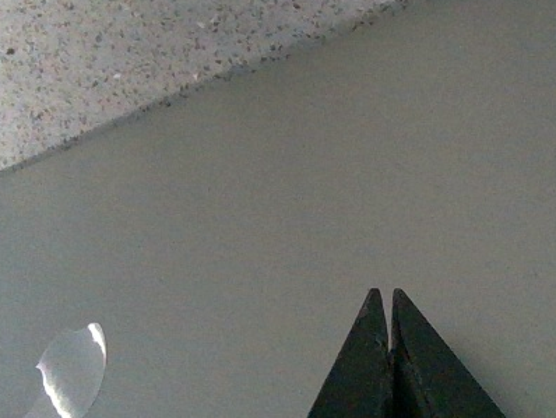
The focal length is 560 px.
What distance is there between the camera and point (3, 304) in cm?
27.6

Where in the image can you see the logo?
[69,373]

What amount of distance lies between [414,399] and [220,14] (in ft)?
0.590

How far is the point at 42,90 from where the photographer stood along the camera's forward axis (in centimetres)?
27.0

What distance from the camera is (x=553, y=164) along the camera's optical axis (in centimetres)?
14.9

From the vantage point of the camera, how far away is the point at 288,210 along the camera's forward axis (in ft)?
0.631

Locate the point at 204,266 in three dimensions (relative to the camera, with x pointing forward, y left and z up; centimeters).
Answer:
(21.1, 2.7, -2.1)

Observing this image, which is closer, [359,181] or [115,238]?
[359,181]

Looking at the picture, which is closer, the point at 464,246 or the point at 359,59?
the point at 464,246

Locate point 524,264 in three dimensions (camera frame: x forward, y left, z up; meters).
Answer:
(0.151, -0.069, -0.016)

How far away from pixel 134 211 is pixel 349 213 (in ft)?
0.317

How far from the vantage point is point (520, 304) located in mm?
151

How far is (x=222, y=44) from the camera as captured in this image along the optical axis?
218mm

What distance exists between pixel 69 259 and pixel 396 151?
0.156 metres

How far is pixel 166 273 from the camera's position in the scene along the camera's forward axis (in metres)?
0.221

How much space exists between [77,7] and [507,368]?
0.230 meters

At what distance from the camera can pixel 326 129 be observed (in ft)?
0.609

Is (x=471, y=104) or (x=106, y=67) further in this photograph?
(x=106, y=67)

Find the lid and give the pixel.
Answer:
[298, 185]
